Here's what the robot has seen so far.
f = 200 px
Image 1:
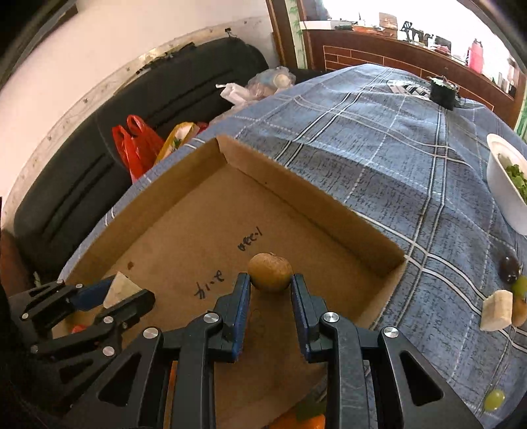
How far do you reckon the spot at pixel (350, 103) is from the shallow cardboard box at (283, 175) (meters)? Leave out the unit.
0.211
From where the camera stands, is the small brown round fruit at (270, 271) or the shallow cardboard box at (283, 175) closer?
small brown round fruit
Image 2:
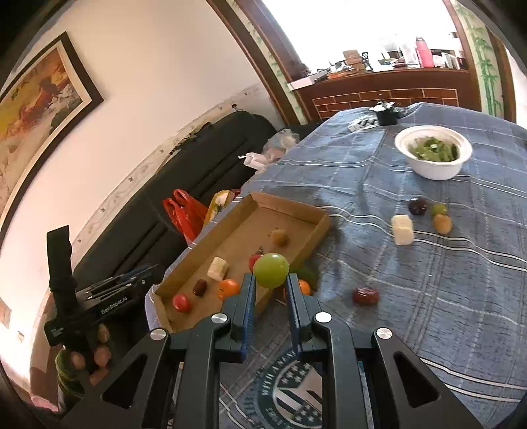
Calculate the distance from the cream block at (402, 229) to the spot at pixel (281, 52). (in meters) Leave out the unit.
1.534
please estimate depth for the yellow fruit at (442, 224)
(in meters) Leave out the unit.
0.192
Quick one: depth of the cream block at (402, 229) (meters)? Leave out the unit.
0.211
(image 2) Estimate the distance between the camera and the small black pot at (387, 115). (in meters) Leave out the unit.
0.415
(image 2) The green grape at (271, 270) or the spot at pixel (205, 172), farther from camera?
spot at pixel (205, 172)
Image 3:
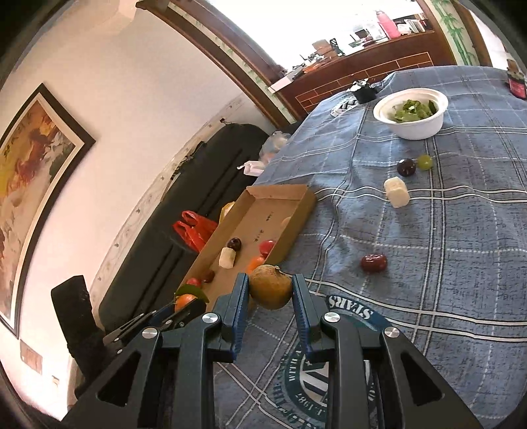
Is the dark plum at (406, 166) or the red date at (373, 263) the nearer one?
red date
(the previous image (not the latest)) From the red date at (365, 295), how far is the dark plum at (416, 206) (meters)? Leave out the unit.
0.151
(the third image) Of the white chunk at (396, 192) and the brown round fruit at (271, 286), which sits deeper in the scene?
white chunk
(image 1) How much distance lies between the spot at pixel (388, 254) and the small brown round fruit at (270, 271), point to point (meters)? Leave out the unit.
0.073
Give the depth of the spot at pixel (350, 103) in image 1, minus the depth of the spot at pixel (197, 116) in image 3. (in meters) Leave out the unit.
-1.172
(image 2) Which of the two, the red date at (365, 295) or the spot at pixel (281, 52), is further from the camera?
spot at pixel (281, 52)
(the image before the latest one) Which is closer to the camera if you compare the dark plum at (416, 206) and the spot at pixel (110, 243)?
dark plum at (416, 206)
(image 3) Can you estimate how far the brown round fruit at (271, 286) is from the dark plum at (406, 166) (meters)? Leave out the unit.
0.257
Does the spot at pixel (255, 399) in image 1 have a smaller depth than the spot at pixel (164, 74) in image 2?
yes
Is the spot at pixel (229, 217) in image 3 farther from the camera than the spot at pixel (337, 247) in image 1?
yes
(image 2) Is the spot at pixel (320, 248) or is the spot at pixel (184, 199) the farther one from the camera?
spot at pixel (184, 199)
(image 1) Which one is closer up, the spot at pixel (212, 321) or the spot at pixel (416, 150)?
spot at pixel (212, 321)
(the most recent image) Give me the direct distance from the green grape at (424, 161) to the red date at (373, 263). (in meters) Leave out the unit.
0.168
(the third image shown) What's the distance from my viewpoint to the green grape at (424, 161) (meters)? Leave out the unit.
0.211
